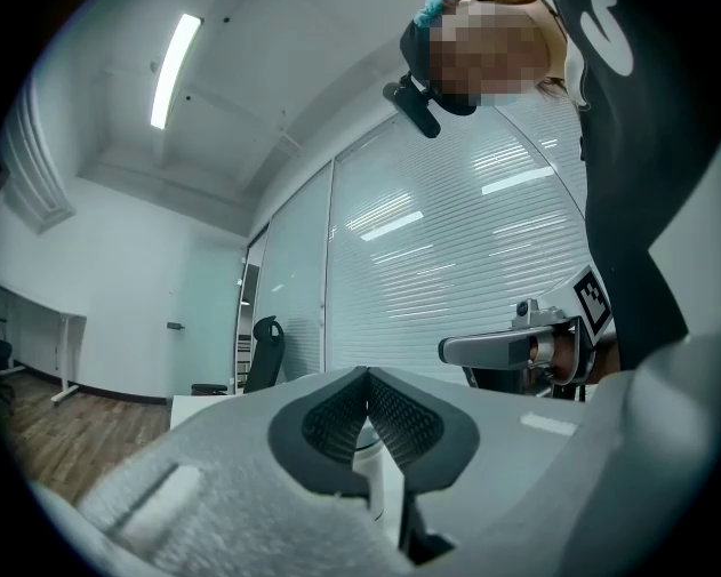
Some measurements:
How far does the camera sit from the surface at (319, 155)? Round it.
137 cm

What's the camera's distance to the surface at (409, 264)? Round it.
64 cm

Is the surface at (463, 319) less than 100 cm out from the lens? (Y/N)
Y

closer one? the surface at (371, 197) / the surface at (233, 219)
The surface at (371, 197)

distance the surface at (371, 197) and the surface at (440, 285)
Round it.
59 cm

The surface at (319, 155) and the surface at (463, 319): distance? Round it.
177 cm

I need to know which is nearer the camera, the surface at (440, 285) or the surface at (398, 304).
The surface at (440, 285)

